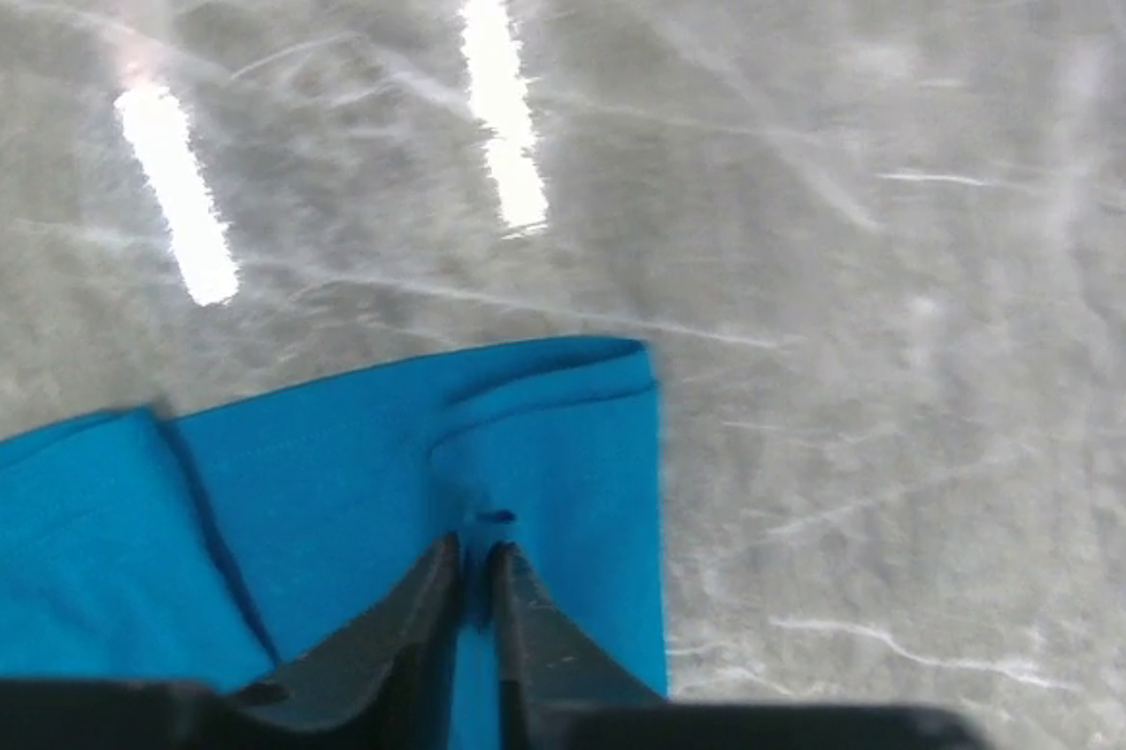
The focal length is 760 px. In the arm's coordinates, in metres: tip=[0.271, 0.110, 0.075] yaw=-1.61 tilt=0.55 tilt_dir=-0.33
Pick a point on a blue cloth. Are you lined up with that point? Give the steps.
Blue cloth: at (134, 544)
Going straight down, the gripper lands at: (448, 455)
Error right in the image ≈ -0.086 m
Error up in the image ≈ -0.023 m
Image right, in the arm's axes = (cos(yaw), sin(yaw)) = (cos(-1.61), sin(-1.61)) = (-0.039, -0.999)
Image up, in the arm's axes = (-sin(yaw), cos(yaw)) = (0.999, -0.039)
Move = error right · image right + error up · image up = -0.086 · (-0.039, -0.999) + (-0.023) · (0.999, -0.039) = (-0.020, 0.087) m
Goal = tip + move = (0.271, 0.110) + (-0.020, 0.087) = (0.251, 0.197) m
Length of the move = √((-0.020)² + 0.087²) = 0.089 m
Lined up (within 0.02 m)? 0.089 ≥ 0.02, so no
